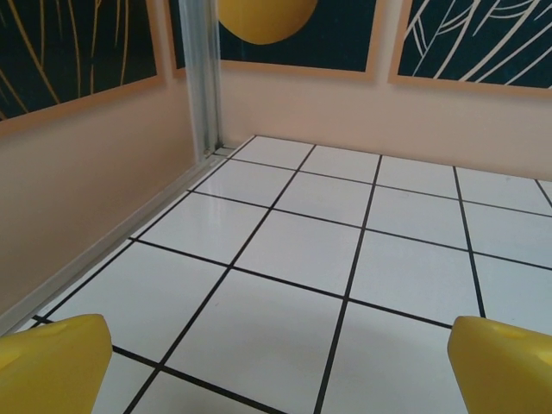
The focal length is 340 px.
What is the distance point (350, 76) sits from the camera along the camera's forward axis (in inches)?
18.54

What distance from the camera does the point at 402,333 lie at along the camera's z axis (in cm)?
23.9

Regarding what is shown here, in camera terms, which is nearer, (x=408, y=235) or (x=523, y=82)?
(x=408, y=235)

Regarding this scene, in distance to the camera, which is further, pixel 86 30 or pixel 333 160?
pixel 333 160

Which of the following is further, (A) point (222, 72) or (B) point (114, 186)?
(A) point (222, 72)

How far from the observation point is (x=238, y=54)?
508mm

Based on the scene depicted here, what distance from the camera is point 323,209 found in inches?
14.76

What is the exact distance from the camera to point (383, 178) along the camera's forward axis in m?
0.438

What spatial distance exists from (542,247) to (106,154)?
0.460 m

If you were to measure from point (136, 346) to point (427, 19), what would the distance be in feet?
1.521

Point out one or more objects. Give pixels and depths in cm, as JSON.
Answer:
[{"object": "aluminium post", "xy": [200, 78], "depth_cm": 51.4}]

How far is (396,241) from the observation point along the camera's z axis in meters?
0.329

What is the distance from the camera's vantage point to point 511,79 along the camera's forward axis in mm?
411

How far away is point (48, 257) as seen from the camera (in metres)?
0.320

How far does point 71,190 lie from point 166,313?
0.181m

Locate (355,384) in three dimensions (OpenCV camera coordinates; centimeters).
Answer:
(5.0, 10.7, 20.7)

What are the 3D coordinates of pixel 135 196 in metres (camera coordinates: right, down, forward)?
(-0.175, -0.016, 0.430)

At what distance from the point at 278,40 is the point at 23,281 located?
41.9 cm
